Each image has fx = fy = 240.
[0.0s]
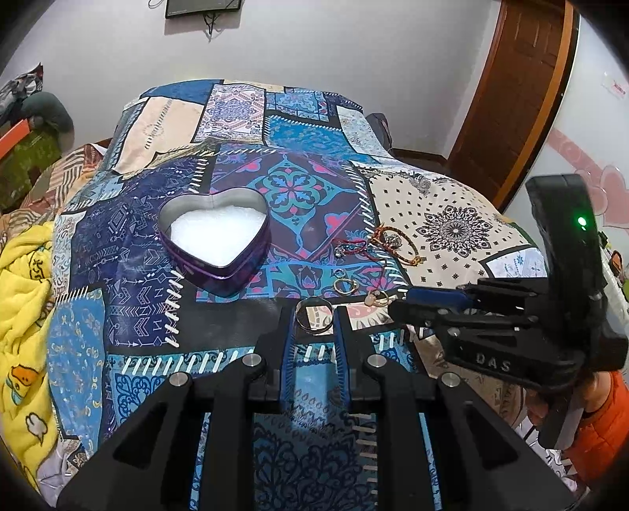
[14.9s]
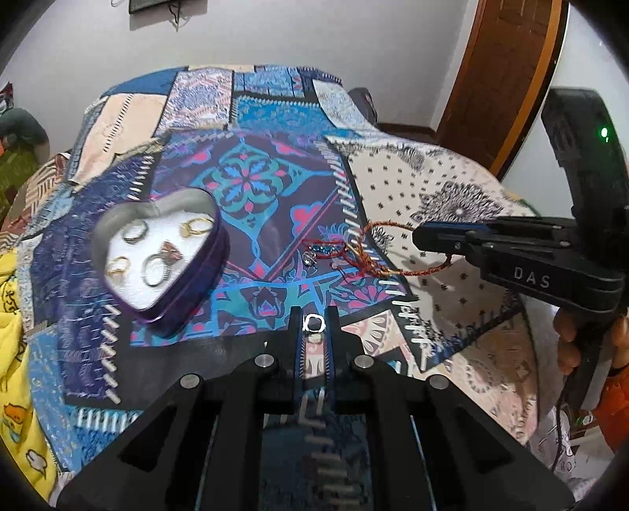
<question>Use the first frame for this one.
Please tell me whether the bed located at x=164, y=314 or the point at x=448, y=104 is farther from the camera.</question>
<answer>The point at x=448, y=104</answer>
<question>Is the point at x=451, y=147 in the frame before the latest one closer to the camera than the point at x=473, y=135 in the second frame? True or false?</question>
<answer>False</answer>
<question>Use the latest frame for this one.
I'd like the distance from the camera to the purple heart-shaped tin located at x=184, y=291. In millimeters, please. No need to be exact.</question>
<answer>122 millimetres</answer>
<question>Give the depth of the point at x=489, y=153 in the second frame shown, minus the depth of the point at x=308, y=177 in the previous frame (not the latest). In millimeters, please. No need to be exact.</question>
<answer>1061 millimetres</answer>
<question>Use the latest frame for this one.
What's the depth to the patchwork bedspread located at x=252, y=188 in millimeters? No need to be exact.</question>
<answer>202 millimetres</answer>
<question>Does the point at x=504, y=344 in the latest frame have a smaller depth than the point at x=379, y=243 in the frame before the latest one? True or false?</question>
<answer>True</answer>
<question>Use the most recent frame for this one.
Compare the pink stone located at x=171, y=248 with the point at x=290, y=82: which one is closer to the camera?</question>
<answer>The pink stone located at x=171, y=248</answer>
